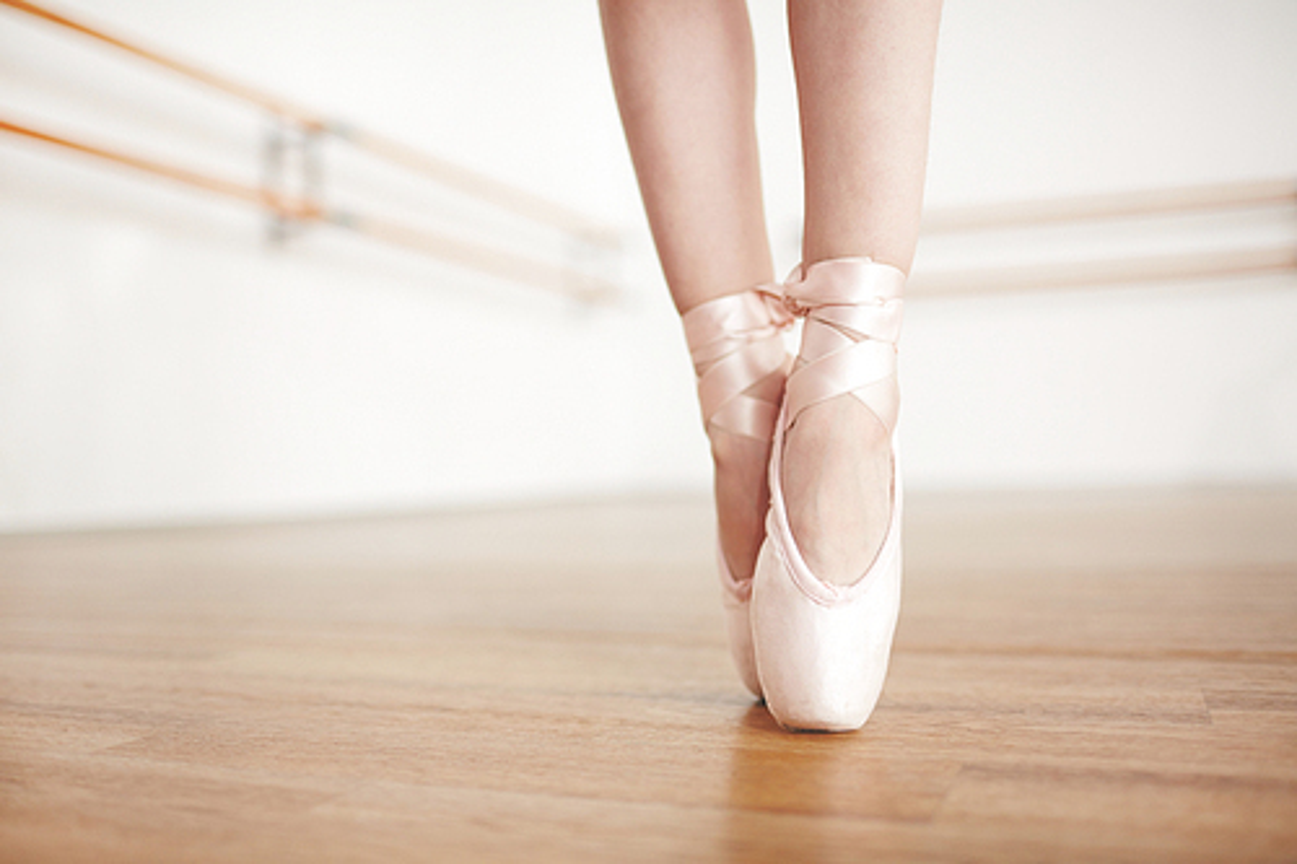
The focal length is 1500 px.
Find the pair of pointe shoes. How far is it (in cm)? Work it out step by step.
Position in the image: (784, 595)
Edges: (800, 268), (815, 730)
Size in pixels = √((815 − 800)² + (730 − 268)²) = 462 px
Real size ≈ 26.9 cm
Distance = focal length × real size ÷ size in pixels = 1500 × 26.9 ÷ 462 = 87.3 cm
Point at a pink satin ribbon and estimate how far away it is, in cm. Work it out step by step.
Position in the image: (846, 336)
Edges: (844, 393), (849, 258)
Size in pixels = √((849 − 844)² + (393 − 258)²) = 135 px
Real size ≈ 7.9 cm
Distance = focal length × real size ÷ size in pixels = 1500 × 7.9 ÷ 135 = 87.8 cm
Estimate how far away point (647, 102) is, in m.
0.969
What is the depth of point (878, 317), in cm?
87.5
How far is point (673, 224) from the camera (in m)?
0.968
